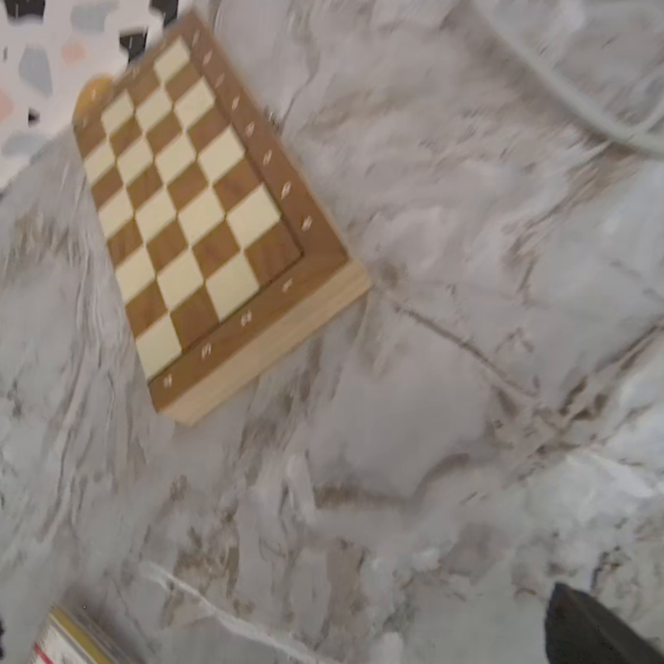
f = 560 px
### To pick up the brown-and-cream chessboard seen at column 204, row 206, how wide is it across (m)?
~0.112 metres

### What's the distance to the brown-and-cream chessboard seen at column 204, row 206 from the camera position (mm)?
~296 millimetres

